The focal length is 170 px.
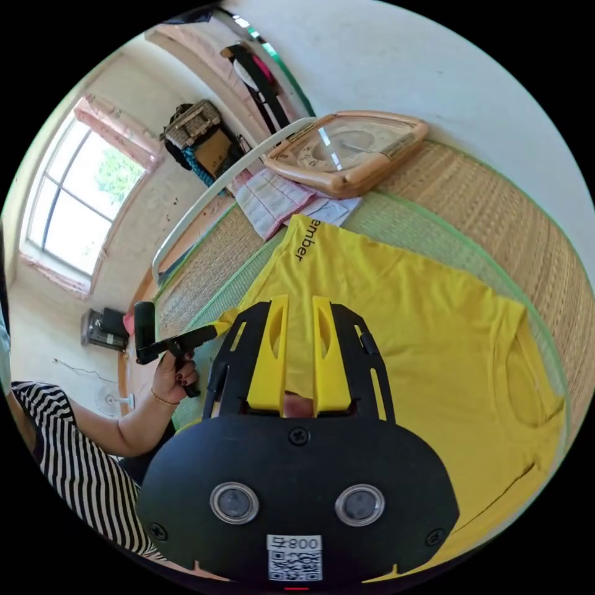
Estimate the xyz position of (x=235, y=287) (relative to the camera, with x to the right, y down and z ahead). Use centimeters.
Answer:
(-15.7, -3.7, 40.6)

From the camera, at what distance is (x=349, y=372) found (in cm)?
7.0

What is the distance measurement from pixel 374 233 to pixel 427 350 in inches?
8.54

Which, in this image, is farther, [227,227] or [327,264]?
[227,227]

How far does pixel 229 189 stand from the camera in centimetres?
173.9

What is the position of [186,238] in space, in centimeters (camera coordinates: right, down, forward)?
(-173.4, -97.9, 222.7)

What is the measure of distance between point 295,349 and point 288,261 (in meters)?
0.172

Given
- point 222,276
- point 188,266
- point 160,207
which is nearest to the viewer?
point 222,276

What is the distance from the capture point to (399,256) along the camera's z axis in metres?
0.248

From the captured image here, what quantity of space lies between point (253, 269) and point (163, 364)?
292 millimetres

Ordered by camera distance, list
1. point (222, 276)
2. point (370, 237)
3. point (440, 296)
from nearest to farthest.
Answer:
point (440, 296)
point (370, 237)
point (222, 276)

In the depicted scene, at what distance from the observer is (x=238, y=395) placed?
6.0 cm

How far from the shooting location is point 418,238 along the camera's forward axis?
0.247 meters

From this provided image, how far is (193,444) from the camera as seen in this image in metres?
0.038

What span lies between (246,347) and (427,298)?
0.827 feet

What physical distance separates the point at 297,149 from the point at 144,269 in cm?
330.8

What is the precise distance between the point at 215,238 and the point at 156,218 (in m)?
2.630

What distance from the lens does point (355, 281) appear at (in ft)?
0.895

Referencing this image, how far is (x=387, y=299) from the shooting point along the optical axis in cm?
23.8

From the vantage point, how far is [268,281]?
0.359 metres

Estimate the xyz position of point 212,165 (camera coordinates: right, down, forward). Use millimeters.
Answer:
(-954, -1509, 1418)

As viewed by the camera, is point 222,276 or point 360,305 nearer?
point 360,305
